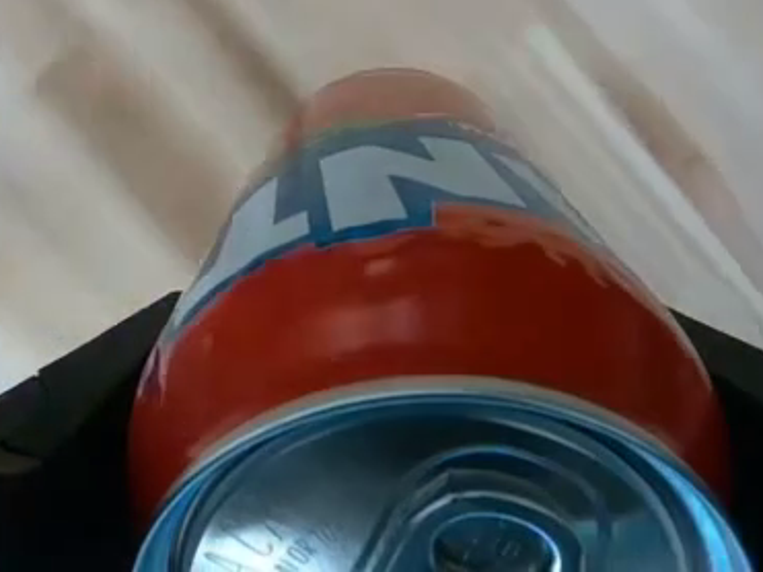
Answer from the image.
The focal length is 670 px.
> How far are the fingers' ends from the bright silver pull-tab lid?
It's 5.0 cm.
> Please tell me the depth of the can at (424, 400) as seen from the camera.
I'd say 5.3 cm.
